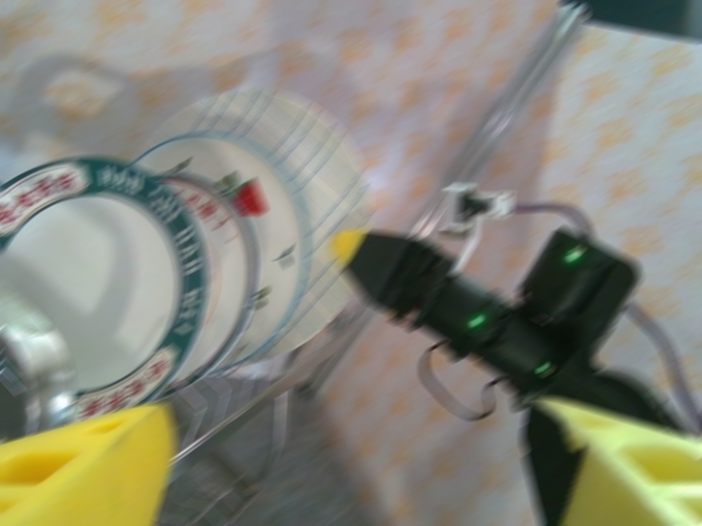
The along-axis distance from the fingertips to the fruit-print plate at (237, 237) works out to 23.8 centimetres.
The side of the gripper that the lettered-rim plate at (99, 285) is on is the left.
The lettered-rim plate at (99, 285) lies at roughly 28.4 centimetres from the camera.
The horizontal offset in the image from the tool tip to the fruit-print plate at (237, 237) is 8.8 centimetres to the left.
